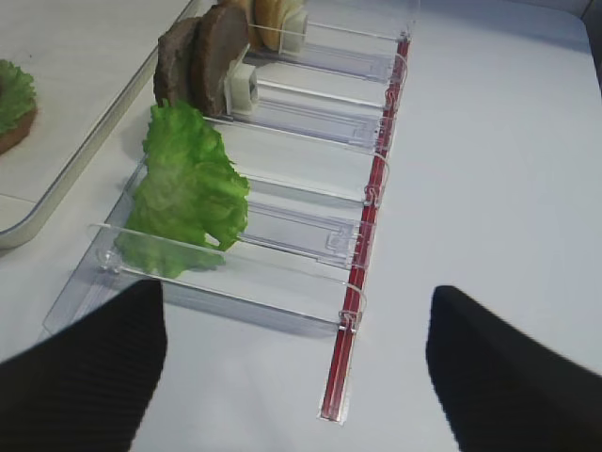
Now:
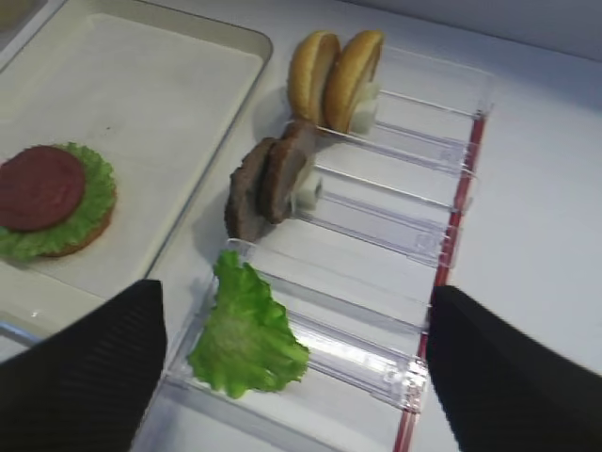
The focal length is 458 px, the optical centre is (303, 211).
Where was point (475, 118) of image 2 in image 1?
[399, 40]
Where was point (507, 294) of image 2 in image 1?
[442, 170]
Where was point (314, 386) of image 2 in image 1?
[257, 259]
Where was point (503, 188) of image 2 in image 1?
[429, 91]
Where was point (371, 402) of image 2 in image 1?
[317, 268]
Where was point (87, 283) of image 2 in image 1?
[2, 186]
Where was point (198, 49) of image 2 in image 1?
out of view
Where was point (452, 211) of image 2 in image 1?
[385, 109]
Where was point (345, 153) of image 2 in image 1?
[278, 70]
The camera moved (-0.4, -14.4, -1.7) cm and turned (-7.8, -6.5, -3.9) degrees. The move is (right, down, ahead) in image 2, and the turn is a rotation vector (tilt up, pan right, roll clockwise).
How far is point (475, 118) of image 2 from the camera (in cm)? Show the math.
Match in image 1: (399, 40)
Lens distortion: small
With the camera's turn undone = (399, 40) rotated by (7.8, 6.5, 3.9) degrees = (478, -33)
Disparity in y = -33 - 118 = -151 px
Pixels from centre = -33 - 211 = -244 px
Depth = (focal length * move down - pixels from centre * move ahead) / disparity = (458 * (-14.4) - (-244) * (-1.7)) / (-151) = (-6595.2 - 414.8) / (-151) = -7010 / (-151) = 46.4 cm
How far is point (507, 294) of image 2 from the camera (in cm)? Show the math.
Match in image 1: (442, 170)
Lens distortion: small
With the camera's turn undone = (442, 170) rotated by (7.8, 6.5, 3.9) degrees = (510, 115)
Disparity in y = 115 - 294 = -179 px
Pixels from centre = 115 - 211 = -96 px
Depth = (focal length * move down - pixels from centre * move ahead) / disparity = (458 * (-14.4) - (-96) * (-1.7)) / (-179) = (-6595.2 - 163.2) / (-179) = -6758.4 / (-179) = 37.8 cm
